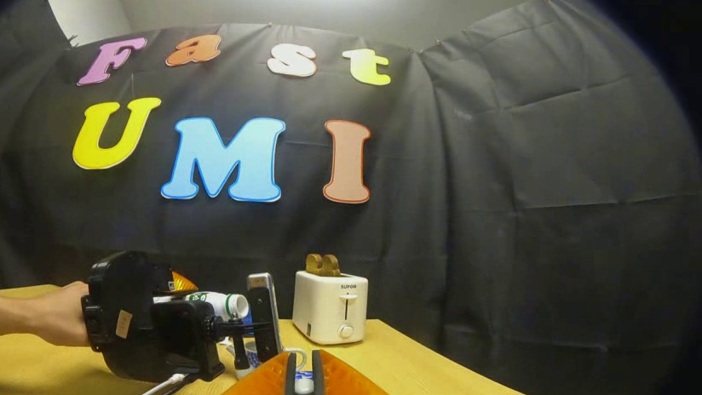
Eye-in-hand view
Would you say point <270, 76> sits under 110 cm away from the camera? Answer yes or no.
Yes.

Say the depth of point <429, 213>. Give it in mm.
Roughly 818 mm.

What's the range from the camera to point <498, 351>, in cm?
Roughly 49.4 cm.

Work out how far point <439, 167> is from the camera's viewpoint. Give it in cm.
Roughly 85.6 cm.

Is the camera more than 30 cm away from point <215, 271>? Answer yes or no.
Yes.

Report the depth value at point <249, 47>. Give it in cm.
Roughly 92.3 cm.

